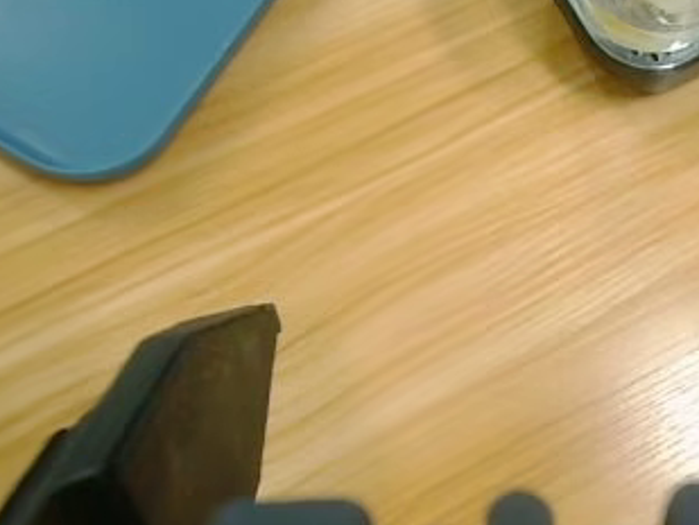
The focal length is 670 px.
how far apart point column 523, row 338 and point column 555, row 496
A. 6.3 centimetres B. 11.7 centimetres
A
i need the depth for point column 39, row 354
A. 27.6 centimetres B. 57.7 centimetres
A
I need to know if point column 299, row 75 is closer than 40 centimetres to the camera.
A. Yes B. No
A
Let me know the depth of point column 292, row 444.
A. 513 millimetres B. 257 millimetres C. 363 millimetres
B
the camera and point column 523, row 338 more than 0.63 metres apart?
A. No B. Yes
A
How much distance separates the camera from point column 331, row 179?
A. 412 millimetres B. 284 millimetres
B
